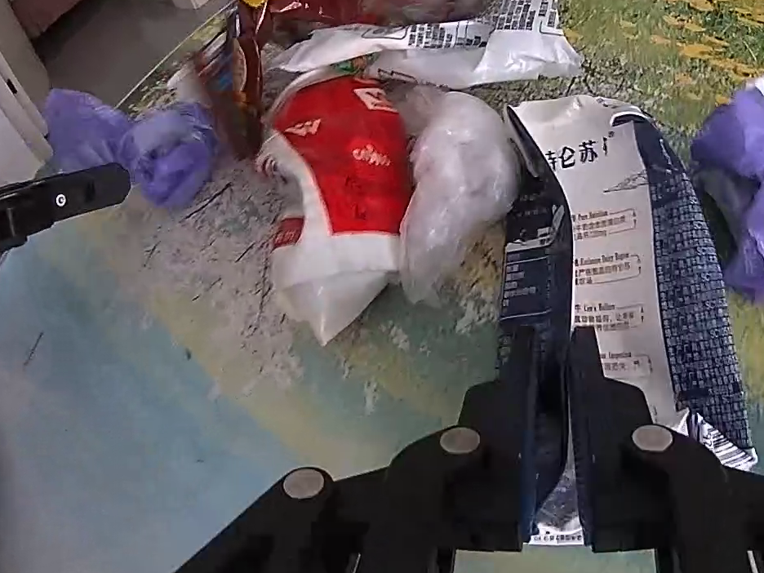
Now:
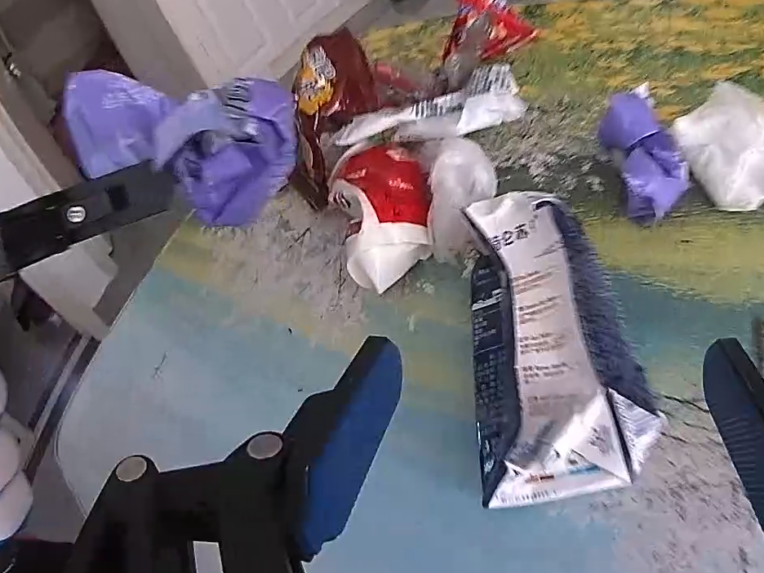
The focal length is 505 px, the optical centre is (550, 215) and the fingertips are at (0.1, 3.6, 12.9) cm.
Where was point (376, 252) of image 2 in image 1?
[318, 282]
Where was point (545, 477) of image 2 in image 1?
out of view
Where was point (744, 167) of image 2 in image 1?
out of view
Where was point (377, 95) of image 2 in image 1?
[356, 0]
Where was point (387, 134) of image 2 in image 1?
[360, 62]
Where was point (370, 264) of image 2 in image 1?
[307, 299]
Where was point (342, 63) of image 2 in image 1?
out of view
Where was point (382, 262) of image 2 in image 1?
[327, 297]
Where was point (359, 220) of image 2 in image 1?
[299, 216]
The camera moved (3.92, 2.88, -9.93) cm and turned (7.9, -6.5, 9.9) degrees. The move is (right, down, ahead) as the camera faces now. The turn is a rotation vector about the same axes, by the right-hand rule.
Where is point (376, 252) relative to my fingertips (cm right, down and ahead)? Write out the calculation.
Match in image 1: (318, 282)
Lens distortion: large, but it mostly cancels out here
Without the rotation = (318, 282) rotated by (-7.9, 6.5, -9.9) degrees = (398, 384)
Disparity in y = 384 - 252 = 132 px
Pixels from centre = 384 - 215 = 169 px
Depth = (focal length × move down - pixels from centre × move ahead) / disparity = (505 × 2.88 - 169 × (-9.93)) / 132 = (1454.4 - (-1678.17)) / 132 = 3132.57 / 132 = 23.7 cm
Right of the camera ≈ -8.5 cm
Down from the camera ≈ 1.8 cm
From the fingertips = (right, down, depth) - fingertips = (-8.5, 1.8, 23.7) - (0.1, 3.6, 12.9) = (-8.6, -1.8, 10.8) cm
Would closing now pinch that exact spot? no
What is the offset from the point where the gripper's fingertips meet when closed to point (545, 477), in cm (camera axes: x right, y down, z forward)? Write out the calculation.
Match in image 1: out of view, so can't triangulate
Depth ≈ 14.9 cm
Right of the camera ≈ -0.2 cm
Down from the camera ≈ 8.6 cm
From the fingertips = (right, down, depth) - fingertips = (-0.2, 8.6, 14.9) - (0.1, 3.6, 12.9) = (-0.3, 5.0, 2.0) cm
Would closing now pinch that exact spot? no
